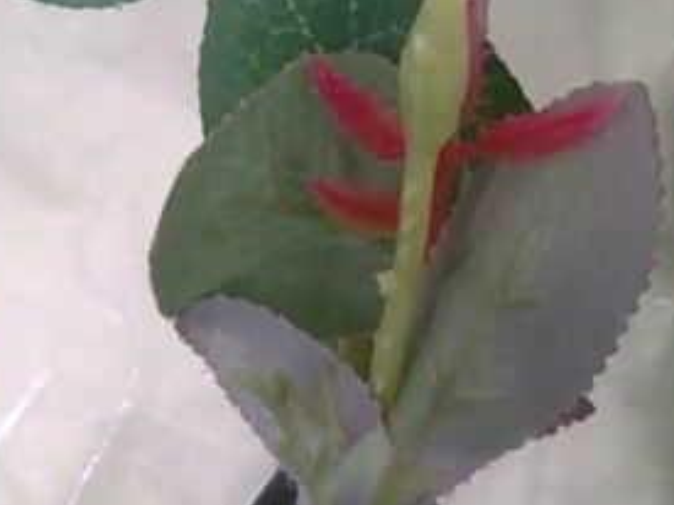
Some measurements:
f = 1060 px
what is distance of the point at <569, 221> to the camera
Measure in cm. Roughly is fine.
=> approximately 10 cm
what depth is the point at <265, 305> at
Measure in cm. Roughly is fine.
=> approximately 10 cm
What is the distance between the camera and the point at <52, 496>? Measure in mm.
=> approximately 275 mm
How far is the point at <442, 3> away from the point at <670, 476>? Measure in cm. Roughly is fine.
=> approximately 19 cm
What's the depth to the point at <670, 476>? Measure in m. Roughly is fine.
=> approximately 0.25 m
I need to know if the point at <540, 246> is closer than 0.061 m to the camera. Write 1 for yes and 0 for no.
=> 0
